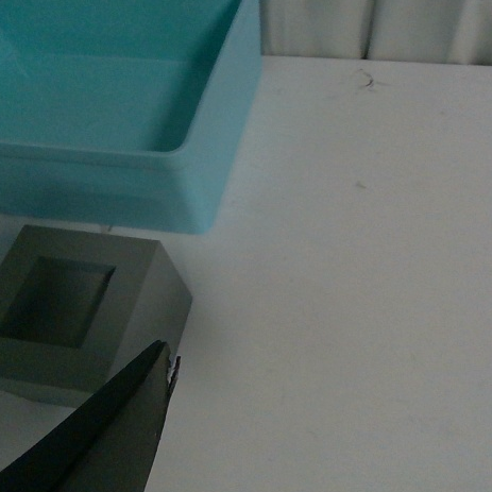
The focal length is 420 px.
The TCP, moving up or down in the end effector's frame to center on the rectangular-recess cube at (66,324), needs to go 0.082 m down.
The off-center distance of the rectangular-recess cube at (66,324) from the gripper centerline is 0.131 m to the left.
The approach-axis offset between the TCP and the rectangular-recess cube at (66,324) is 0.104 m.
